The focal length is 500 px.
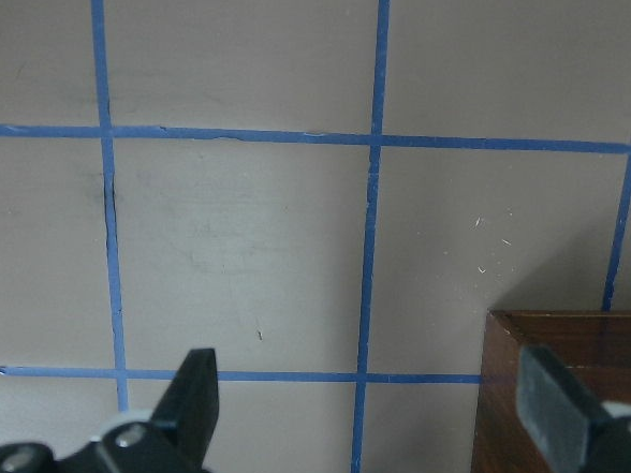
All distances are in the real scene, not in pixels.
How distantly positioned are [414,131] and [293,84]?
11.5 centimetres

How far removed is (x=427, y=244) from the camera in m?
0.47

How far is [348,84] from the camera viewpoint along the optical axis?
0.44m

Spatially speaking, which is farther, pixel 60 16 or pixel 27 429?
pixel 27 429

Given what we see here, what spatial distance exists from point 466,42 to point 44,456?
1.420ft

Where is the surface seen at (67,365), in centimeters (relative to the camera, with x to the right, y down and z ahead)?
(-24.5, 12.7, 50.4)

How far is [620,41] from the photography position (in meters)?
0.43

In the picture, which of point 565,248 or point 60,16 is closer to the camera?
point 60,16

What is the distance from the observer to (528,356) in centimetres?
13.4

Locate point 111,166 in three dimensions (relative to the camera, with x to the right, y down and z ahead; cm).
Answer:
(-18.3, -6.3, 45.6)

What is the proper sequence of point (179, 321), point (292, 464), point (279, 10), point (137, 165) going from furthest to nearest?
point (292, 464), point (179, 321), point (137, 165), point (279, 10)

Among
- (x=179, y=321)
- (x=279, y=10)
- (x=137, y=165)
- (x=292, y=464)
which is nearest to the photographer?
(x=279, y=10)

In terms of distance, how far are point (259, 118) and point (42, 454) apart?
0.38 m

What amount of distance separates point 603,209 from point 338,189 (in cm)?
25.1

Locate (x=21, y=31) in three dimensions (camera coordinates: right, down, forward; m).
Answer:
(-0.248, -0.173, 0.428)

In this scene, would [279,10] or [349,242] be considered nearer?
[279,10]

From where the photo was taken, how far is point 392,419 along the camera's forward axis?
1.702 feet

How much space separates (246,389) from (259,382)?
1.5 centimetres

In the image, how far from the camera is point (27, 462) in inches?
3.57

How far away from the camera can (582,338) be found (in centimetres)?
42.7

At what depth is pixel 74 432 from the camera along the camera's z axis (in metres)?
0.52

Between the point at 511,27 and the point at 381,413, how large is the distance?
0.39 metres

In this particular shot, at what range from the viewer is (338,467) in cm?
53.3
